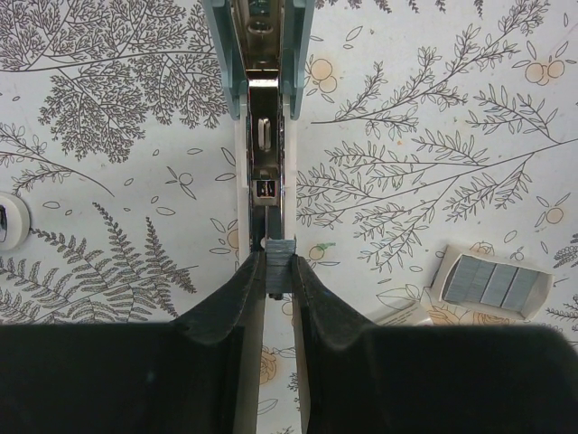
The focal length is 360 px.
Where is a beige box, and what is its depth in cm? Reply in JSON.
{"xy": [454, 253], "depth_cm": 18.7}
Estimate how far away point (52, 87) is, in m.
0.169
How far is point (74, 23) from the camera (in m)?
0.162
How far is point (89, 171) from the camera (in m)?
0.180
